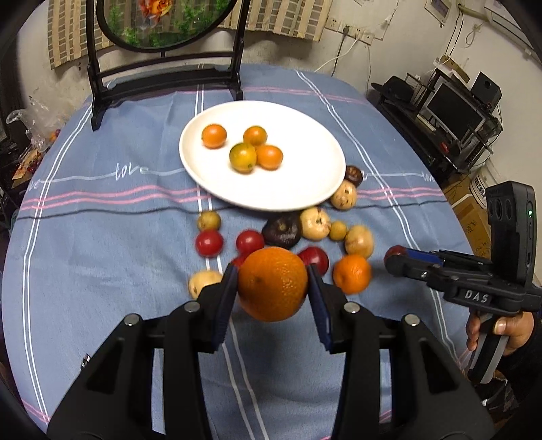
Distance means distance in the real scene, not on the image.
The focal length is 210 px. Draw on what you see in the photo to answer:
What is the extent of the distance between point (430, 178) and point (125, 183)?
63.1 centimetres

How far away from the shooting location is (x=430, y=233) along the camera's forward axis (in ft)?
1.010

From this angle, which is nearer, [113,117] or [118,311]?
[118,311]

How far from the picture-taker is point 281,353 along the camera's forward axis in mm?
177

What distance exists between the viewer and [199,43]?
0.737 m

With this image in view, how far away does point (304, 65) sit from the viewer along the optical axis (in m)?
0.972

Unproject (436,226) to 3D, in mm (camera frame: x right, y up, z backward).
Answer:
(335, -24, -321)

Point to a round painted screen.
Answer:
(165,25)

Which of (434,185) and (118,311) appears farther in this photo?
(434,185)

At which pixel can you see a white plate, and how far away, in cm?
(305,182), 30.3 cm

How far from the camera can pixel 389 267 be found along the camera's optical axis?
160 mm

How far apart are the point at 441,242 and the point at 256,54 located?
1.155 m

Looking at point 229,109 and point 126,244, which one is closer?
point 126,244

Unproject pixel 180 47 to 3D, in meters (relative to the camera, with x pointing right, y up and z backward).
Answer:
(-0.193, 0.357, -0.305)

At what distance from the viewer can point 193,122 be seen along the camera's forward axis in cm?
29.6

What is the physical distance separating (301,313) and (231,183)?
185 mm

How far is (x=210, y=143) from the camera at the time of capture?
0.958ft

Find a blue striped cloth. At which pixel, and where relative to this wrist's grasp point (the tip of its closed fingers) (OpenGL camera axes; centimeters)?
[101, 257], offset (-20.2, -1.7, -5.4)

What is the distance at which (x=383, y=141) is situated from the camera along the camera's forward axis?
16.70 inches

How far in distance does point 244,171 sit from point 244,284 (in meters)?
0.209
